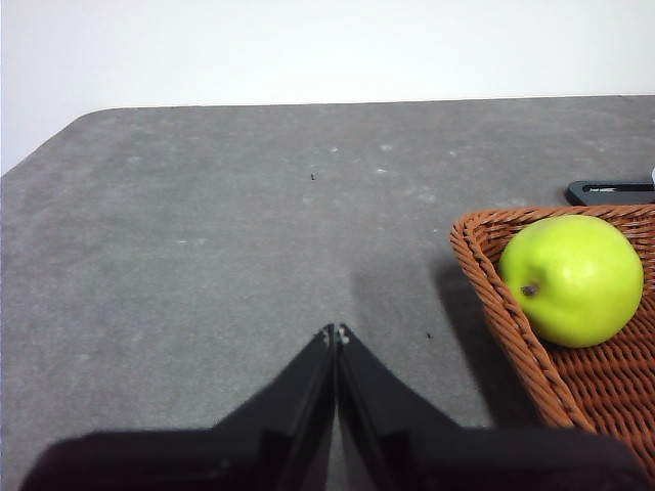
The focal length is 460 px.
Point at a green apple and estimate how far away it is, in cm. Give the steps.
Pixel: (569, 268)
Opposite edges: (541, 220), (612, 336)
Span in the image = √((612 − 541)² + (336 − 220)²) = 136 px
Physical span ≈ 7.1 cm
Distance from the camera = focal length × physical span ÷ span in the image = 460 × 7.1 ÷ 136 = 24.0 cm
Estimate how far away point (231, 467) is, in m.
0.052
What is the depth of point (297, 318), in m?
0.320
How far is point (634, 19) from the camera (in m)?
0.713
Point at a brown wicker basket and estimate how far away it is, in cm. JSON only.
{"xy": [599, 388], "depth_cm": 25.0}
